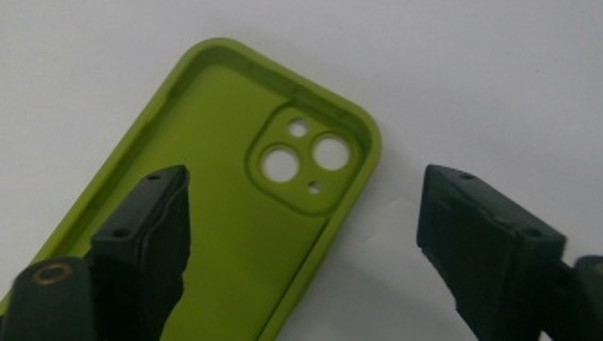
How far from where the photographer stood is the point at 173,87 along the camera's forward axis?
140 millimetres

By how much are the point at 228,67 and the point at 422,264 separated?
9.8 cm

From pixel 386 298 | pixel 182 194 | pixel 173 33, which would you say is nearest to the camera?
pixel 182 194

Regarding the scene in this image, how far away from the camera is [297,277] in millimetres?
128

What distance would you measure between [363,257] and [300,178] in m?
0.034

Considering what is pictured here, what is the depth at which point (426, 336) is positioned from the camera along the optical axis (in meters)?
0.126

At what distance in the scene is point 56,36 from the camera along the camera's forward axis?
14.7 cm

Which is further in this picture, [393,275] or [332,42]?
[332,42]

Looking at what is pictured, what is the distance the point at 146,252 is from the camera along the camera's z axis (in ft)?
0.215

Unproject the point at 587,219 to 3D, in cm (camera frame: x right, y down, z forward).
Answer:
(9.4, 1.6, 13.7)

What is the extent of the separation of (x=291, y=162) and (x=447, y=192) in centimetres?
6.1

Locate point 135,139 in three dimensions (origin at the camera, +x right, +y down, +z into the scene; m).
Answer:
(-0.060, -0.011, 0.135)

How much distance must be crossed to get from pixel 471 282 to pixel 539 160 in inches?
3.21

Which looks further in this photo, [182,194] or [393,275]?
[393,275]

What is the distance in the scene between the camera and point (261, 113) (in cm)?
14.2

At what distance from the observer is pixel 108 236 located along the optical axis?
6.3cm

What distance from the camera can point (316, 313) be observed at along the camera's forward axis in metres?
0.127

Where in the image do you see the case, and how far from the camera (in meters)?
(234,203), 0.134 meters
